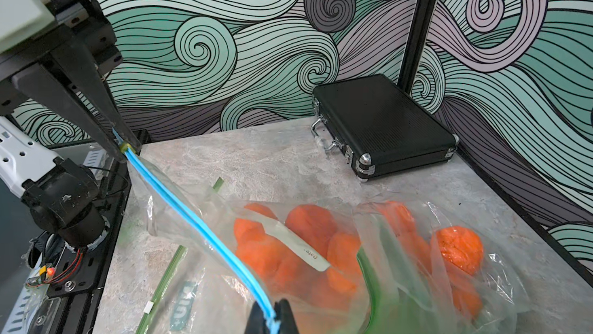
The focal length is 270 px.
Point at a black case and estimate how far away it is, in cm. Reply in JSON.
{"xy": [387, 135], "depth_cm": 56.3}
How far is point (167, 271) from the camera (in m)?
0.439
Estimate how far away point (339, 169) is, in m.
0.589
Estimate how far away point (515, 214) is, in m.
0.490
